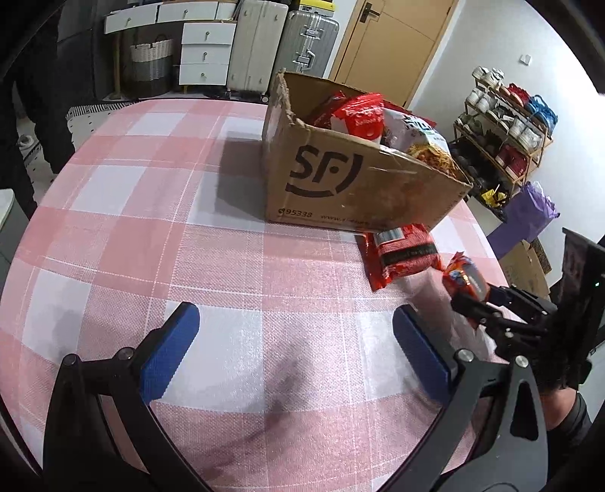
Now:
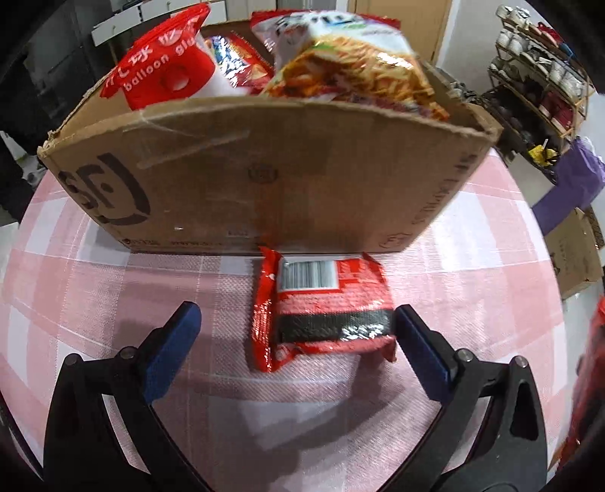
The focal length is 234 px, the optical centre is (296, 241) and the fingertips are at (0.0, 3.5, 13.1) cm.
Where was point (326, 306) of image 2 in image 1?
[401, 246]
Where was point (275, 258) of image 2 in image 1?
[369, 234]
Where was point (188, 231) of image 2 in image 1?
[344, 209]
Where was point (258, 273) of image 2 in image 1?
[362, 242]
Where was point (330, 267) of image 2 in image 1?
[398, 230]
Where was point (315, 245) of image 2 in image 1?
[388, 226]
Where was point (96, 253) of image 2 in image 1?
[222, 220]
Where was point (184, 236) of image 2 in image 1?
[336, 212]
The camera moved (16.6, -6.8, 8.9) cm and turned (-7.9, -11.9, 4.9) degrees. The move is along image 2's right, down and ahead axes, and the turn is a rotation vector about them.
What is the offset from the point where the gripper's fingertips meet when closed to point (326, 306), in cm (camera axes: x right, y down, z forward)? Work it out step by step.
Match in image 1: (401, 246)
Lens distortion: too large to triangulate
Depth by eye ≈ 12.4 cm
Right of the camera ≈ 1.6 cm
Down from the camera ≈ 3.6 cm
Offset = (right, down, depth) - fingertips = (1.6, 3.6, 12.4) - (0.0, 3.5, 13.1) = (1.6, 0.1, -0.7) cm
Between the fingers? yes
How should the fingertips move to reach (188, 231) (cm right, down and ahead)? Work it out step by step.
Match in image 1: (344, 209)
Lens distortion: small
Corrected for the turn = (344, 209) rotated by (7.9, 11.9, -4.9) degrees = (395, 165)
Disparity in x = 395 - 188 = 207 px
Pixels from centre = 395 - 296 = 99 px
Depth = (focal length * move right - pixels from centre * move ahead) / disparity = (234 * 16.6 - 99 * 8.9) / 207 = (3884.4 - 881.1) / 207 = 3003.3 / 207 = 14.5 cm
Right of the camera ≈ -7.2 cm
Down from the camera ≈ -0.7 cm
Offset = (right, down, depth) - fingertips = (-7.2, -0.7, 14.5) - (0.0, 3.5, 13.1) = (-7.2, -4.2, 1.4) cm
Between the fingers? no
